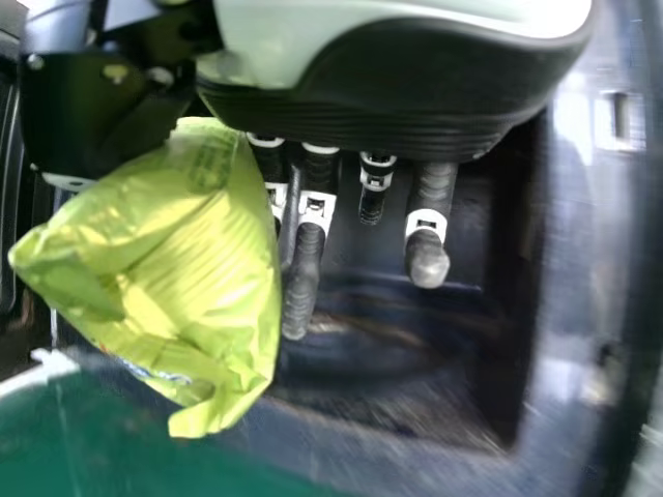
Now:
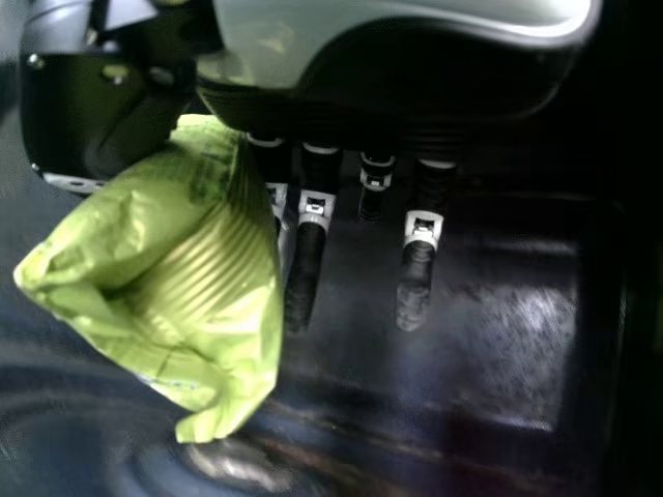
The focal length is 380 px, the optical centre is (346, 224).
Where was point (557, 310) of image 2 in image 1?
[477, 218]
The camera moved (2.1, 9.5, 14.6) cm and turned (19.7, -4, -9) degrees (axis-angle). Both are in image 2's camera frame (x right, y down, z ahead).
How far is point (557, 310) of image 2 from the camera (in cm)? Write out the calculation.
Same point in image 1: (477, 218)
Lens distortion: too large to triangulate
Estimated depth ≈ 22.3 cm
